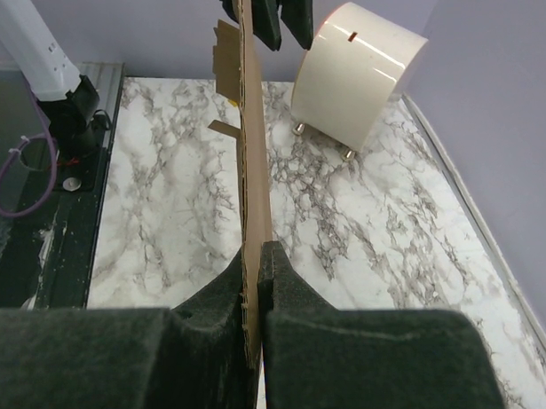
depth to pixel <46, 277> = 0.526 metres
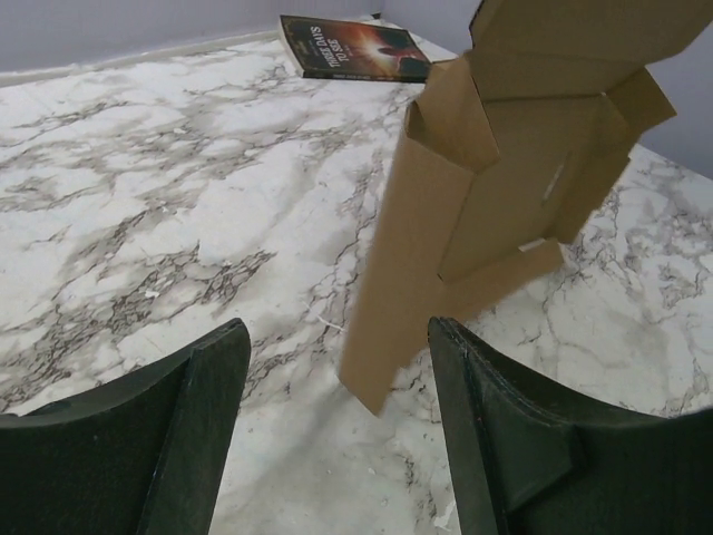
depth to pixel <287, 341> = 0.283 metres
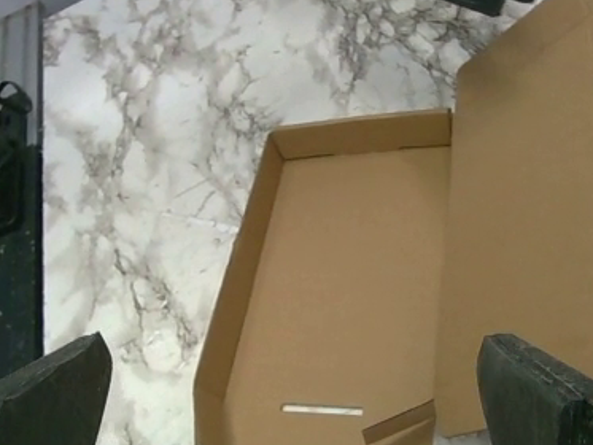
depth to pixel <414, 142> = 0.438 metres
